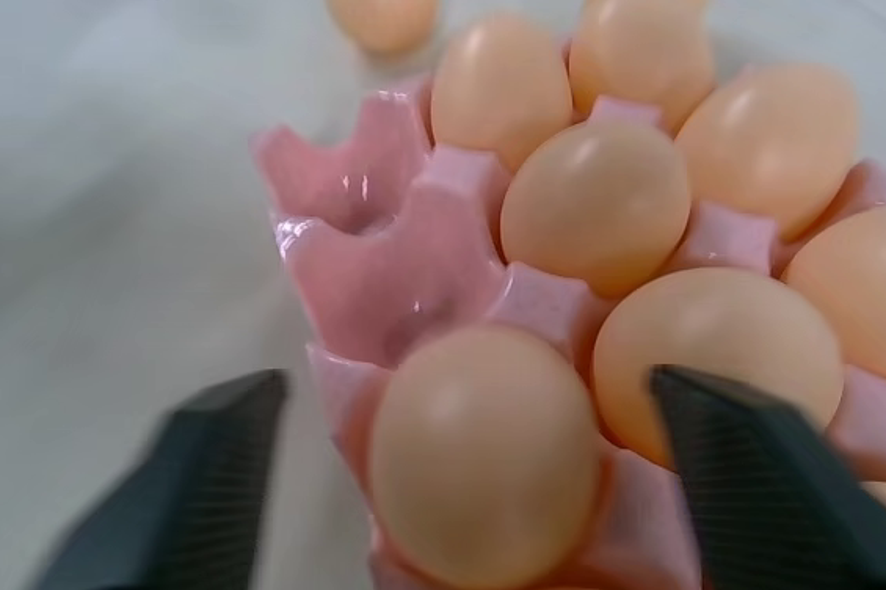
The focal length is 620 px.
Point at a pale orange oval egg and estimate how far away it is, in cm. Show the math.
Location: (733, 324)
Endpoints: (595, 388), (830, 330)
Span in the image = √((830 - 595)² + (388 - 330)²) = 242 px
True span ≈ 4.1 cm
Depth = focal length · true span / span in the image = 620 · 4.1 / 242 = 10.5 cm
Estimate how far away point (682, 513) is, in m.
0.100
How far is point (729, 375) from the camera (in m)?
0.102
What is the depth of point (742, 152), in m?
0.140
